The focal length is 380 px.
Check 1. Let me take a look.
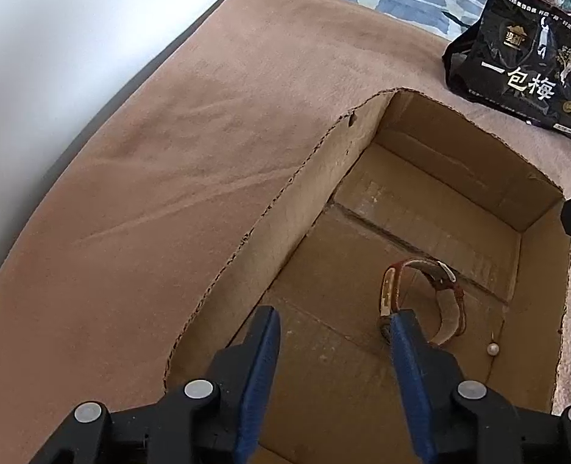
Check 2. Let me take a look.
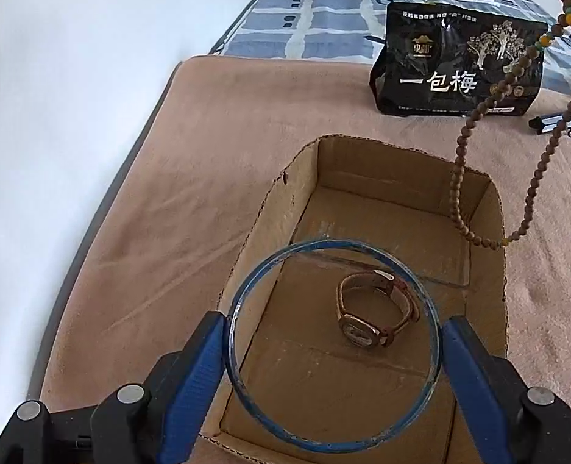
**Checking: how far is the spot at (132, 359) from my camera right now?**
approximately 10 inches

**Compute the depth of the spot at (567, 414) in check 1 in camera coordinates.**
approximately 2 inches

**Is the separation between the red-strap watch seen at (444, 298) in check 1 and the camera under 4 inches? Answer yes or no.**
no

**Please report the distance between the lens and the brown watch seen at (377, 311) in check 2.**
approximately 11 inches

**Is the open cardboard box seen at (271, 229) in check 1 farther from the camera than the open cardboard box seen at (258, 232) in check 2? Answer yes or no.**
no

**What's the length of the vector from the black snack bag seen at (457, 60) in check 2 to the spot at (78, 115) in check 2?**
approximately 17 inches

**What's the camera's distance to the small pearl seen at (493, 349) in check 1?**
approximately 9 inches

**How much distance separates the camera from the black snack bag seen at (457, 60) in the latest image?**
approximately 16 inches

